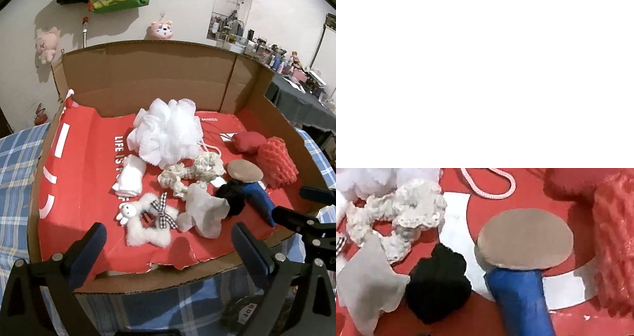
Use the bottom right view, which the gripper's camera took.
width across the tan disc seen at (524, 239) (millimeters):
54
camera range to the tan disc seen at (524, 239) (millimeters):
174
